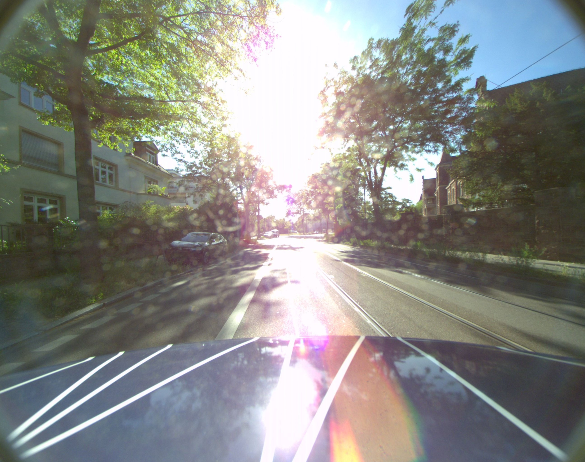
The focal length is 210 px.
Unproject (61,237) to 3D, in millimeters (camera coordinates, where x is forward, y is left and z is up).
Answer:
(7792, 8816, -170)

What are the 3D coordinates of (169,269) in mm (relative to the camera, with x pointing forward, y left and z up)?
(7967, 4817, -1389)

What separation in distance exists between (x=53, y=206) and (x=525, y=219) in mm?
24211

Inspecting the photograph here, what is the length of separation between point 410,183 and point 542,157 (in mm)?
7549

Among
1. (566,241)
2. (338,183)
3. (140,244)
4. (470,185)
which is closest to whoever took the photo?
(566,241)

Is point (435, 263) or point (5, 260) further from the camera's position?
point (435, 263)

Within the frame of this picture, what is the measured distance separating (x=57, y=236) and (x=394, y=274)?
41.7ft

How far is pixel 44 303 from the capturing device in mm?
4130

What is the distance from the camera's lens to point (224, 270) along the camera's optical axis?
9.33 metres

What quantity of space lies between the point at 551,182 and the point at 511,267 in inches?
584

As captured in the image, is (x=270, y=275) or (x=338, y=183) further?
(x=338, y=183)

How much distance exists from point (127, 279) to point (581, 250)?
49.8 ft

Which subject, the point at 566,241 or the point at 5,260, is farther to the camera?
the point at 566,241

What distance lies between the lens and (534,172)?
13.4 meters

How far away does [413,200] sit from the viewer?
74475 mm

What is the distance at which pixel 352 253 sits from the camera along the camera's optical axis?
14.2 m

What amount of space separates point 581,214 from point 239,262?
1391cm

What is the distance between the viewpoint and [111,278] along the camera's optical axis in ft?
18.8

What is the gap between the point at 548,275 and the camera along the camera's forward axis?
6015 mm

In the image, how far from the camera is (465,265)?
8297 mm

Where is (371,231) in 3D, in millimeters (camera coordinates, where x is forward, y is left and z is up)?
(24639, -9322, 191)

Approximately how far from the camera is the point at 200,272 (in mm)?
9137

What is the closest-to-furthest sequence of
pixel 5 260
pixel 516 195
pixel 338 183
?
pixel 5 260 → pixel 516 195 → pixel 338 183
